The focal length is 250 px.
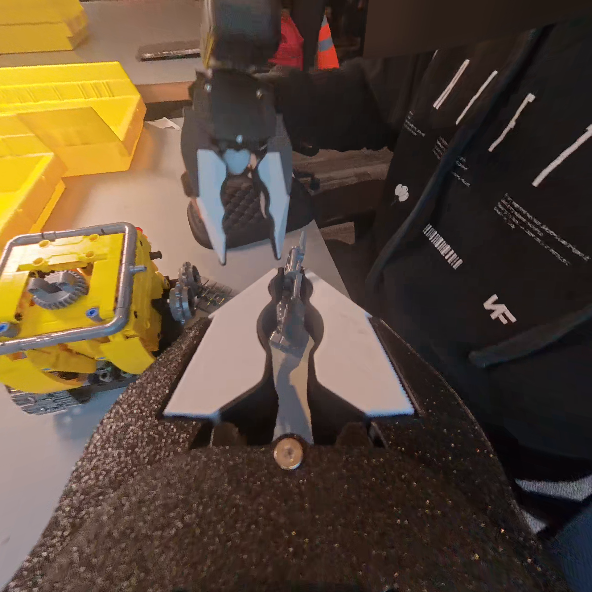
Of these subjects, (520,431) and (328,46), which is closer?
(520,431)

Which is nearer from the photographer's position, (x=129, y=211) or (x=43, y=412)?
(x=43, y=412)

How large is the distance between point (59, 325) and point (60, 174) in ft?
1.233

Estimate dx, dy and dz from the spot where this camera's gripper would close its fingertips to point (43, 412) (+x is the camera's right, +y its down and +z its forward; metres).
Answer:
(-0.217, 0.115, 0.061)

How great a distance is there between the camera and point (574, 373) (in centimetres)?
15.8

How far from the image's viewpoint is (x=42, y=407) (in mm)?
207

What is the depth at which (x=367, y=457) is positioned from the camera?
0.052 meters

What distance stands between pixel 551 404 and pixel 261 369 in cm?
21.9

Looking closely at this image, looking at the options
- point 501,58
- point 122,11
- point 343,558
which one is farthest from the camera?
point 122,11

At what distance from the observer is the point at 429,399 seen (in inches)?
2.65

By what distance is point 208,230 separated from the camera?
0.237 meters

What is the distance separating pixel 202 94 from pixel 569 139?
0.882ft

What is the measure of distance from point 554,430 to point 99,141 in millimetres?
649

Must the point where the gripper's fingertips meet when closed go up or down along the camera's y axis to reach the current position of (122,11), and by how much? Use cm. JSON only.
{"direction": "up", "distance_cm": 106.2}

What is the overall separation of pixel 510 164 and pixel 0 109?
83.7 cm

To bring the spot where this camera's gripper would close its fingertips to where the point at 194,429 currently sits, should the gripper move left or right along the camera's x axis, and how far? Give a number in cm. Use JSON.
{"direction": "left", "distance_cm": 2.4}

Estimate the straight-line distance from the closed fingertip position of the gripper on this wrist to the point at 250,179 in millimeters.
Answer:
306

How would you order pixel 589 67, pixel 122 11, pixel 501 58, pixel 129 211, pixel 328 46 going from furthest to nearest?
pixel 328 46, pixel 122 11, pixel 129 211, pixel 501 58, pixel 589 67

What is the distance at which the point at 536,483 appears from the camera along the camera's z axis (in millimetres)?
238

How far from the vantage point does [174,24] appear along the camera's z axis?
82.5cm

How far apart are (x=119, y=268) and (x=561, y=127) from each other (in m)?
0.309

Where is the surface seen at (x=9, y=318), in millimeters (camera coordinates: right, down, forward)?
(-176, 14, 153)

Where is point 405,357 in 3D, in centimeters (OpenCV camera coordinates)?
(3.6, 2.0, 8.0)

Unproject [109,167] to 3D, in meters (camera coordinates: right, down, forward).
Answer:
(-0.328, -0.227, 0.437)

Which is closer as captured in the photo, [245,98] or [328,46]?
[245,98]

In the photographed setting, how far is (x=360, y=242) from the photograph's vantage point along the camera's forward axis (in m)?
0.359

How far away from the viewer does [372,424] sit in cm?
6.2
